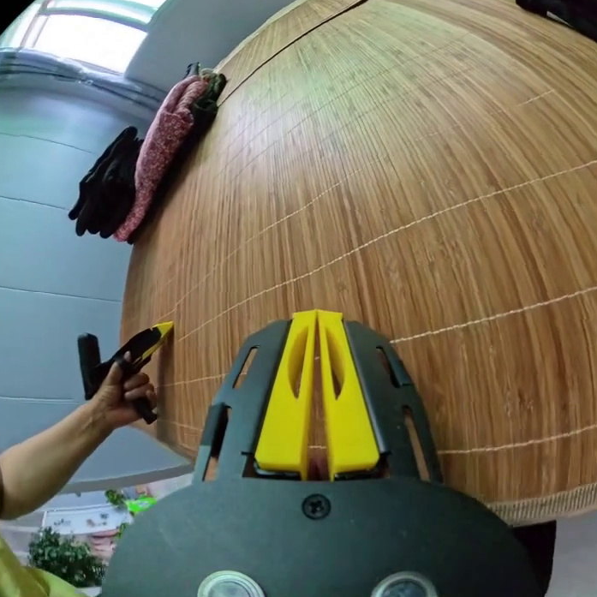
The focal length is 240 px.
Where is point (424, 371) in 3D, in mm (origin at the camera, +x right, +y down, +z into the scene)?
(70, 40, 117)

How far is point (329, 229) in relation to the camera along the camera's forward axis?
0.607ft

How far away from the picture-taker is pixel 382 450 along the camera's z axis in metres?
0.055

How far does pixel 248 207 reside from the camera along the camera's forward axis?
0.915 ft

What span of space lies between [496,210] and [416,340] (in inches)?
3.61

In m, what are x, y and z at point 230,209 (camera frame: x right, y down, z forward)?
(-0.093, -0.122, 0.312)

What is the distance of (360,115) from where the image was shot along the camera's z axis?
7.38 inches

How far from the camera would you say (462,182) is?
11.9 centimetres

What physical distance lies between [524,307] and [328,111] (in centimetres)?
26.0

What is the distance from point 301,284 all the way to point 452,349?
0.122m

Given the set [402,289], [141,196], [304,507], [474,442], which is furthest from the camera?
[141,196]

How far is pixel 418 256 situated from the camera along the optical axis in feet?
0.436

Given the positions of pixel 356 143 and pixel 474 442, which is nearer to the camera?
pixel 474 442

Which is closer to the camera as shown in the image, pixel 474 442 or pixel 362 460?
pixel 362 460

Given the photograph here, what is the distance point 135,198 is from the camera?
0.609 meters

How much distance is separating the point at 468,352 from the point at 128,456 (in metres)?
1.592

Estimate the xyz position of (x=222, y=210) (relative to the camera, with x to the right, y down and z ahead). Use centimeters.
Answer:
(-11.2, -13.0, 33.2)

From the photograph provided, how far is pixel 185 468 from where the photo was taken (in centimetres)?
114.0

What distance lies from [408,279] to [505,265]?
58mm

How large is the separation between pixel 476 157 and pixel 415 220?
6.3cm

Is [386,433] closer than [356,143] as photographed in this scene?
Yes

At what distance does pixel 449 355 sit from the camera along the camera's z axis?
110mm

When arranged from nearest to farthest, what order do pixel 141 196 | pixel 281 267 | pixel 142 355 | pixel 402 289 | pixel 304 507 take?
1. pixel 304 507
2. pixel 402 289
3. pixel 281 267
4. pixel 142 355
5. pixel 141 196
